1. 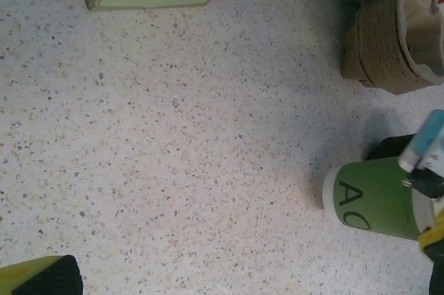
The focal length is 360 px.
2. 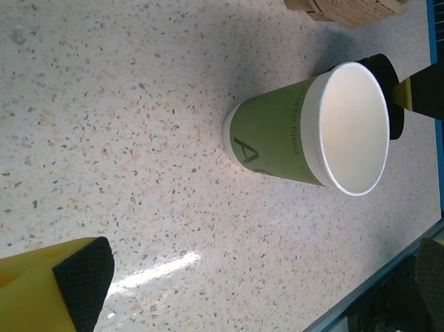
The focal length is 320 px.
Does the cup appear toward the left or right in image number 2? Right.
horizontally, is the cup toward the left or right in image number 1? Right.
